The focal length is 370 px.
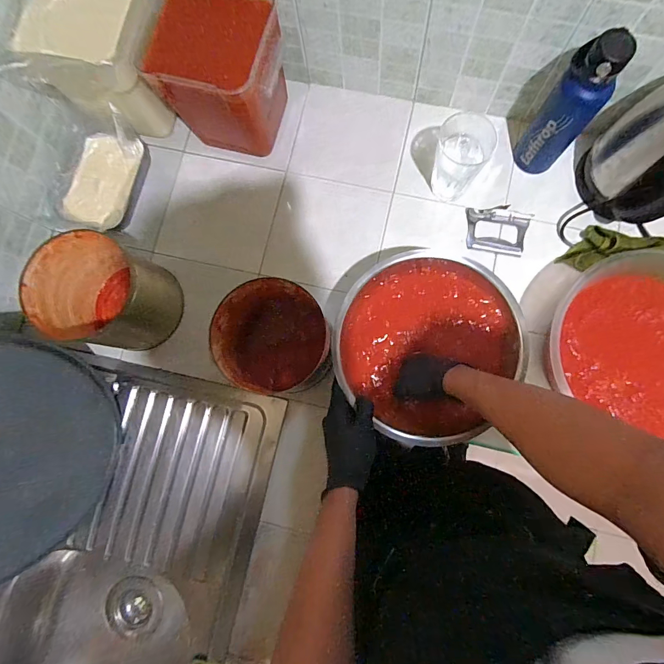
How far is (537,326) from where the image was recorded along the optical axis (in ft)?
1.967

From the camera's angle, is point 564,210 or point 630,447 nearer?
point 630,447

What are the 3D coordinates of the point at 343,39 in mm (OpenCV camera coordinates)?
(22, -473, 600)

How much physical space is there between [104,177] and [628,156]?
33.82 inches

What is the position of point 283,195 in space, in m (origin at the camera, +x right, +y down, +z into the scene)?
(-0.085, -0.247, 0.678)

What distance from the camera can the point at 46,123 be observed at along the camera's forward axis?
2.126ft

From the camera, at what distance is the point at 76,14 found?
0.564m

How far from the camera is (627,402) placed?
0.524 meters

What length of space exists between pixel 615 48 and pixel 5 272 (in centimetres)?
92.0

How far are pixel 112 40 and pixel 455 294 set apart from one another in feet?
1.985

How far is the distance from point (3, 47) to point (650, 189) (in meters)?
0.975

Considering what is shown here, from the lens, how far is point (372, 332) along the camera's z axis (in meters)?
0.578

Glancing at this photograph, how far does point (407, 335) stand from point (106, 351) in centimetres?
50.1

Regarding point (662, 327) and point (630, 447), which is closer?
point (630, 447)

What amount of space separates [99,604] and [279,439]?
0.511 metres

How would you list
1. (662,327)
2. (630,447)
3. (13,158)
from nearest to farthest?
(630,447)
(662,327)
(13,158)

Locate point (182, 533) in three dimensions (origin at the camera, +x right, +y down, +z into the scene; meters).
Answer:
(-0.241, 0.331, 0.625)

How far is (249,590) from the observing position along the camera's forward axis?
59.3 cm

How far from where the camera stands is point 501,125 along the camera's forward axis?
26.04 inches

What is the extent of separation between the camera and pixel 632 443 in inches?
11.73

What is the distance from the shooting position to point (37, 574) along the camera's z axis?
27.42 inches

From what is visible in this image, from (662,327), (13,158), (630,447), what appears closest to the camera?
(630,447)
